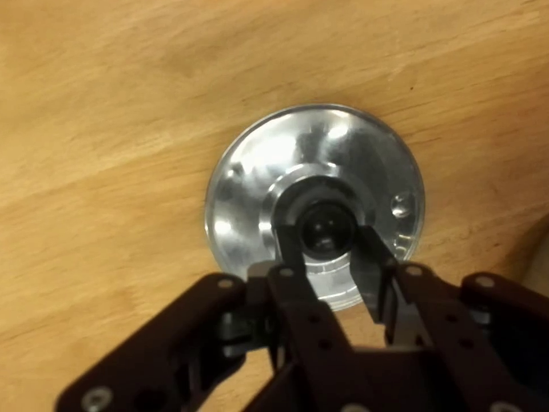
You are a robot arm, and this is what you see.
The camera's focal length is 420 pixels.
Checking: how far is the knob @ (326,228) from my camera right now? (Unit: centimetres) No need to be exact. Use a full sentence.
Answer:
The distance from the camera to the knob @ (326,228) is 17 cm.
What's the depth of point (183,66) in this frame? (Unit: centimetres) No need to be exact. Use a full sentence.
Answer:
Point (183,66) lies at roughly 17 cm from the camera.
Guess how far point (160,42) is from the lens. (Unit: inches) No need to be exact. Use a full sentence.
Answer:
Seen from the camera, point (160,42) lies at a depth of 7 in.
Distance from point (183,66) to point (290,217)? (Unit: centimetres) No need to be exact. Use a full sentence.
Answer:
The distance of point (290,217) from point (183,66) is about 8 cm.
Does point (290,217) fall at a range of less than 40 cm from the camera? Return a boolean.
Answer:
true
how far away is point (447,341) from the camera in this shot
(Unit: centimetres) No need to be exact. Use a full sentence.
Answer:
The depth of point (447,341) is 9 cm.
